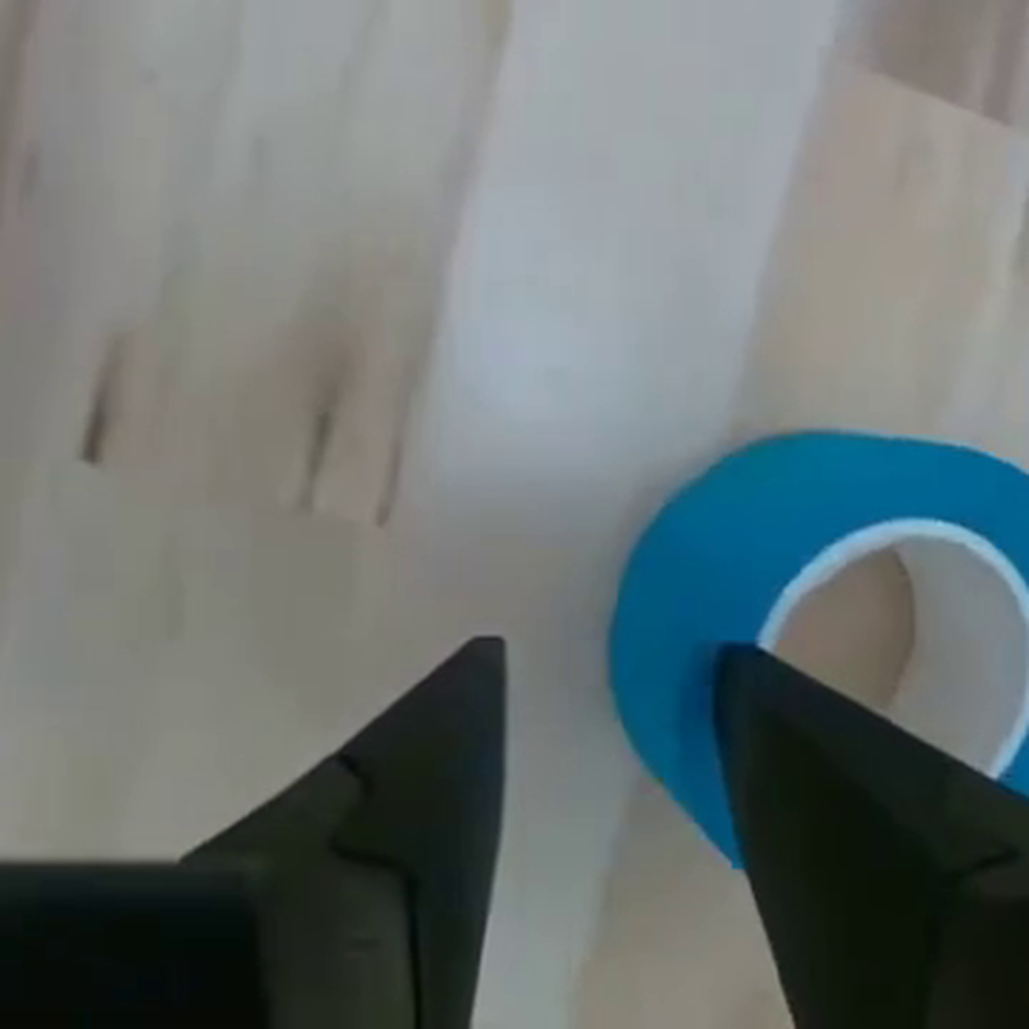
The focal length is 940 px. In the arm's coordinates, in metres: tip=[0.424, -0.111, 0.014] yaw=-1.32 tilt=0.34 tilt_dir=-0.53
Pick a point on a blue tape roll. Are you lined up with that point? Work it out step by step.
Blue tape roll: at (807, 487)
Going straight down, the gripper lands at: (561, 630)
Error right in the image ≈ 0.028 m
Error up in the image ≈ 0.021 m
Image right, in the arm's axes = (cos(yaw), sin(yaw)) = (cos(-1.32), sin(-1.32)) = (0.248, -0.969)
Image up, in the arm's axes = (-sin(yaw), cos(yaw)) = (0.969, 0.248)
Move = error right * image right + error up * image up = 0.028 * (0.248, -0.969) + 0.021 * (0.969, 0.248) = (0.027, -0.022) m
Target = tip + move = (0.424, -0.111) + (0.027, -0.022) = (0.451, -0.133) m
Length of the move = sqrt(0.027^2 + (-0.022)^2) = 0.035 m
Lined up (within 0.02 m)? 0.035 >= 0.02, so no
